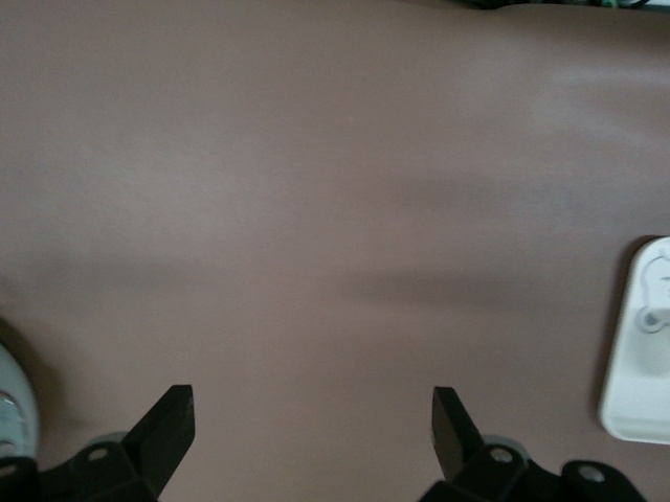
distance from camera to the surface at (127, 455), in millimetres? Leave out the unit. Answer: 105
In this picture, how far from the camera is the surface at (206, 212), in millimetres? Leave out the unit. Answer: 407
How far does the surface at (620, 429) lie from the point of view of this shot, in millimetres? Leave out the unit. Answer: 433
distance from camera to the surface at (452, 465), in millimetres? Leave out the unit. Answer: 122
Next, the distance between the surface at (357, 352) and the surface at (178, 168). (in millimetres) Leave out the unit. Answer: 261
